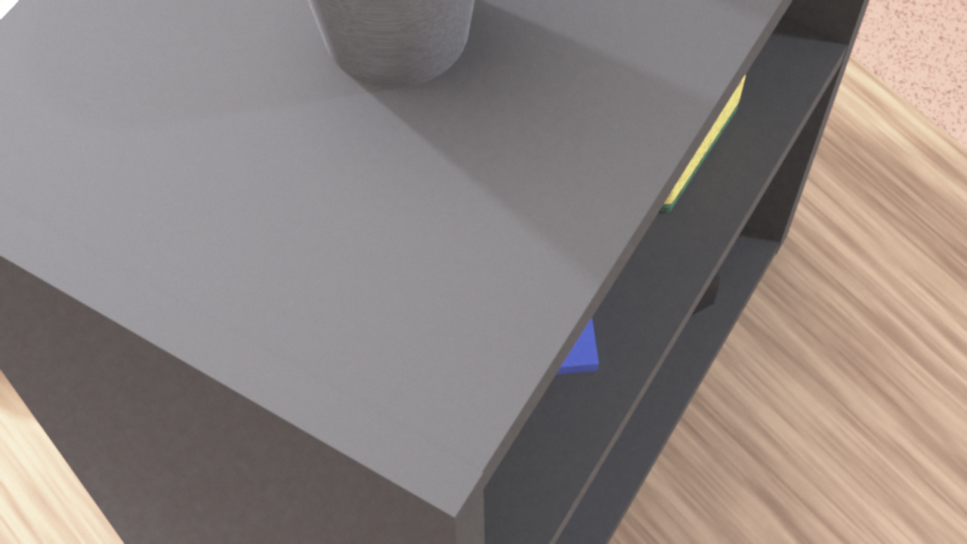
what depth is pixel x=2, y=384 at
Measure in m.
Answer: About 0.83m.
What's the depth of pixel x=780, y=201 in this frame in m?
Answer: Close to 0.82m.
Judging from the image, how far is pixel x=149, y=57 from pixel x=780, y=201 in m?
Answer: Approximately 0.46m.
What is the Euclidean distance between pixel x=437, y=78 and pixel x=274, y=488 in m?
Answer: approx 0.14m
How far is pixel x=686, y=286 located from pixel x=2, y=384 in m?
Answer: They're about 0.42m apart.
how far past pixel x=686, y=286 is pixel x=708, y=362, depth-wise
Measure in m.
Answer: Depth difference is 0.19m.
From this vantage point, how far off is pixel x=149, y=57 in m?
Answer: The camera is 0.46m from pixel x=149, y=57.
Depth reading at pixel x=437, y=78 in m?
Answer: That's 0.45m.
